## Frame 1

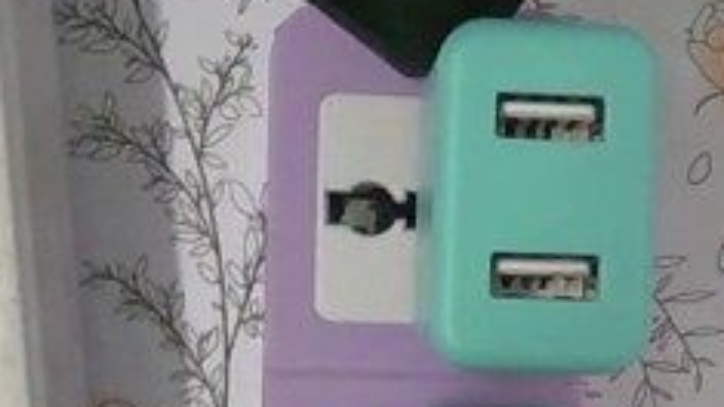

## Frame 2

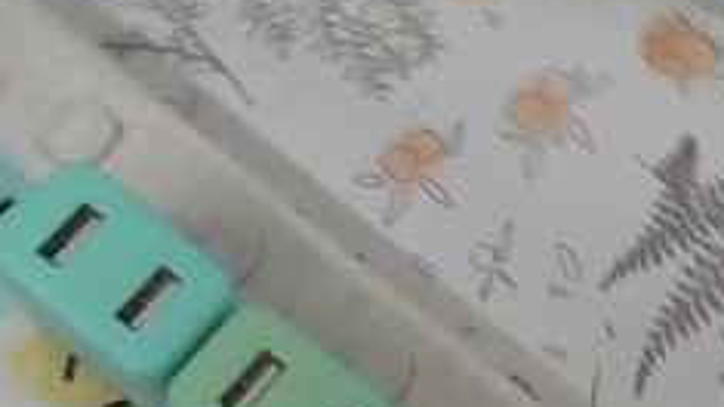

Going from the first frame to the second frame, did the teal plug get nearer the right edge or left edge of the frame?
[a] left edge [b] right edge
a
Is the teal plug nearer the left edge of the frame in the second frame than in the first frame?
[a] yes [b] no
a
